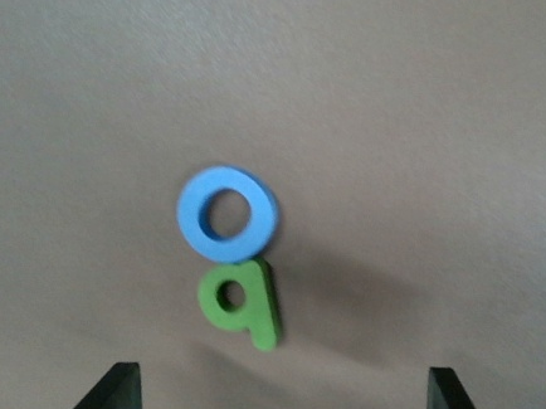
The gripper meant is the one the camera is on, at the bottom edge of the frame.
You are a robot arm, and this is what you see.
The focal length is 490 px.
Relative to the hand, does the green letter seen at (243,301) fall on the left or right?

From what I can see, left.

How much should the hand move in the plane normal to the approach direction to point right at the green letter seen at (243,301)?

You'd move 1.6 cm left and 2.6 cm up.

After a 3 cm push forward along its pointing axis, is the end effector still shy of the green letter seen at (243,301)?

No

